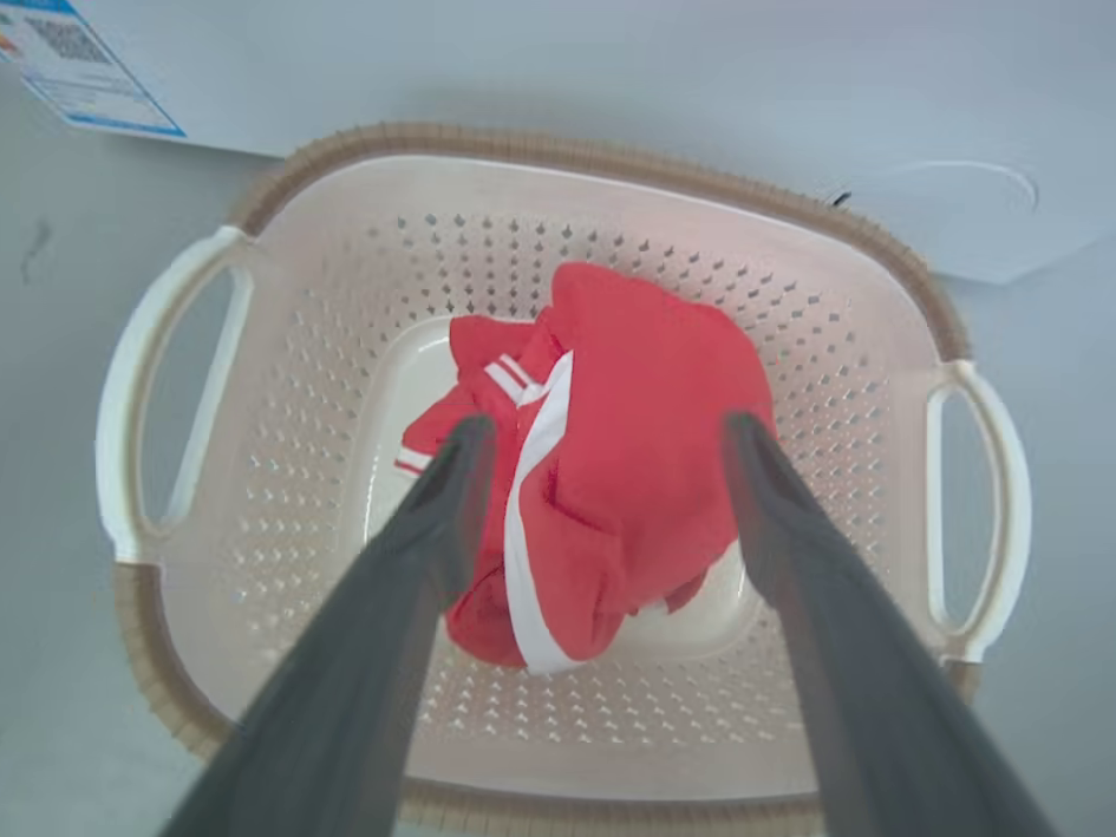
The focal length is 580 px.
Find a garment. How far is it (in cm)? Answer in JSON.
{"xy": [606, 384], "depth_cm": 23.6}
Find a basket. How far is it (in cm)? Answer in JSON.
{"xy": [412, 227], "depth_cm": 27.7}
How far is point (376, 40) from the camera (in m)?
0.248
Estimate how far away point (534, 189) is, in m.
0.256
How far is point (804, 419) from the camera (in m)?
0.332
